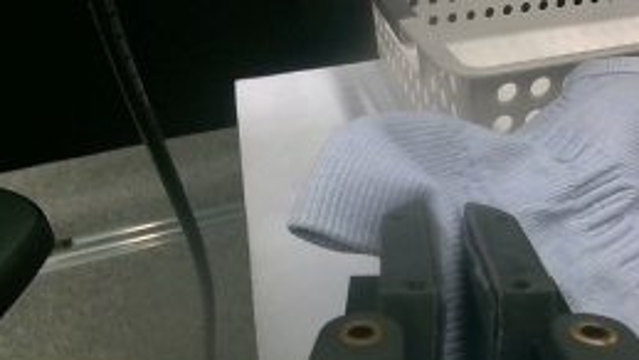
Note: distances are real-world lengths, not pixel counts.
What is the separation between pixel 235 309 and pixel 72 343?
32.9 centimetres

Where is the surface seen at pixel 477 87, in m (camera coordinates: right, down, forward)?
(0.064, -0.037, 0.212)

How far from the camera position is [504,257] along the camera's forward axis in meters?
0.08

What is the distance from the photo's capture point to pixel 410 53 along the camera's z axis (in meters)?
0.29

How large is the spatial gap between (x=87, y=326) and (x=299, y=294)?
1.07 meters

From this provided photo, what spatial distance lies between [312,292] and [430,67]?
11.8cm

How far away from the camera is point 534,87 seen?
21.5 cm

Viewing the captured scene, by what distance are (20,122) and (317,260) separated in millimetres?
1353

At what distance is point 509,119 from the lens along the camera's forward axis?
8.84 inches

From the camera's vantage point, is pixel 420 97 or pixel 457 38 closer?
pixel 420 97

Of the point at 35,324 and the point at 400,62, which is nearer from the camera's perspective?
the point at 400,62

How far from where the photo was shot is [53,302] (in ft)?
4.08

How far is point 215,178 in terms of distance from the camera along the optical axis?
1.50m

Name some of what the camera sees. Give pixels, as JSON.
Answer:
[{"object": "black cable", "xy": [139, 94]}, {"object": "ribbed hem", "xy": [455, 228]}]

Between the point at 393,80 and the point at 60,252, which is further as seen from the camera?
the point at 60,252

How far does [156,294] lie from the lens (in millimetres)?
1212

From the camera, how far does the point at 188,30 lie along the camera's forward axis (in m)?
1.29

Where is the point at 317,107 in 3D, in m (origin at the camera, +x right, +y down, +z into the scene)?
(0.000, -0.048, 0.368)
